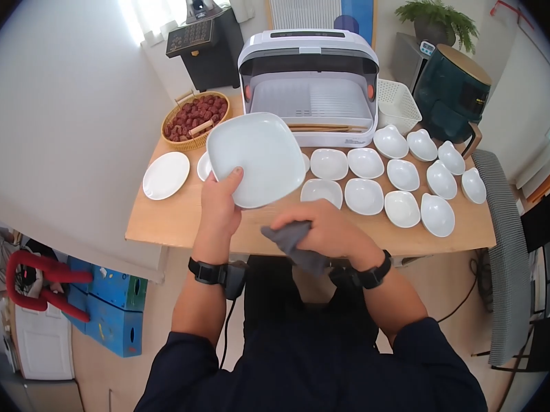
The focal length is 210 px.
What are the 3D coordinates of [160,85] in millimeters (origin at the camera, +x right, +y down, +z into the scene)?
(-778, -834, 1115)

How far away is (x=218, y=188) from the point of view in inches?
13.18

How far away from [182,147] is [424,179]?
74.5cm

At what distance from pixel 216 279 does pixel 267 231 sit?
122 mm

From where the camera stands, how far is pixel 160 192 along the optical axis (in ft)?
1.812

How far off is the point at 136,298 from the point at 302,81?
151.7cm

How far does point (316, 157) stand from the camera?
0.541m

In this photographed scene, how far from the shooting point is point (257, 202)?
371 mm

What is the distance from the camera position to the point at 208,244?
328mm

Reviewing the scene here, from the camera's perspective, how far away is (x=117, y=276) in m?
1.039

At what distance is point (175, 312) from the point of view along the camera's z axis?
0.321 metres

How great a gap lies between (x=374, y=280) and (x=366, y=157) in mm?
344

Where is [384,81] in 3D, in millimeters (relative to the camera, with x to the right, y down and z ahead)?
(380, -429, 563)

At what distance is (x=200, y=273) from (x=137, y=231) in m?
0.360

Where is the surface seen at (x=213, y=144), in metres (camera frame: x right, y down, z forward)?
(-0.109, -0.109, 0.351)

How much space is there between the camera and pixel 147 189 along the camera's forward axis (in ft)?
1.832

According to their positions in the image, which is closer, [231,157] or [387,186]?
[231,157]

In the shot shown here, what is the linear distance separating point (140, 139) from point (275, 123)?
1.290 meters

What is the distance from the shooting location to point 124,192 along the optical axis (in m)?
1.229
